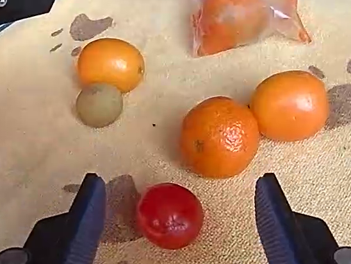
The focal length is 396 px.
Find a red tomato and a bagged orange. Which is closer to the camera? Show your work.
Red tomato: pixel (169, 214), depth ≈ 16.2 cm
Bagged orange: pixel (238, 10), depth ≈ 26.1 cm
Comparison: 16.2 < 26.1
Closer to the camera: red tomato
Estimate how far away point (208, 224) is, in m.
0.179
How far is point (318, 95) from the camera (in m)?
0.188
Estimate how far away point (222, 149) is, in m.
0.179
